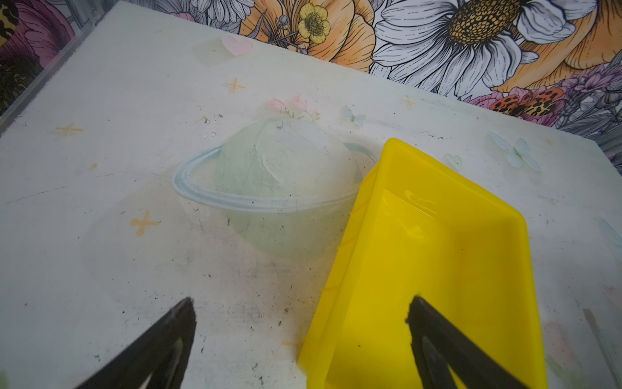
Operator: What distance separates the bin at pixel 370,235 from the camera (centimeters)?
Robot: 19.6 cm
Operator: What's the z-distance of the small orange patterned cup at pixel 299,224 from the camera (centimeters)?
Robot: not in view
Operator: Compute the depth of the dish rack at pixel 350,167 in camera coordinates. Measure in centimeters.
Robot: no dish rack visible
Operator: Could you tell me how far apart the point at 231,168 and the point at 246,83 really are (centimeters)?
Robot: 15.4 cm
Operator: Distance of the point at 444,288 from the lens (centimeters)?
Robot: 26.6 cm
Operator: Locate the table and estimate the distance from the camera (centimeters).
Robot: 100,269, 19.5 cm
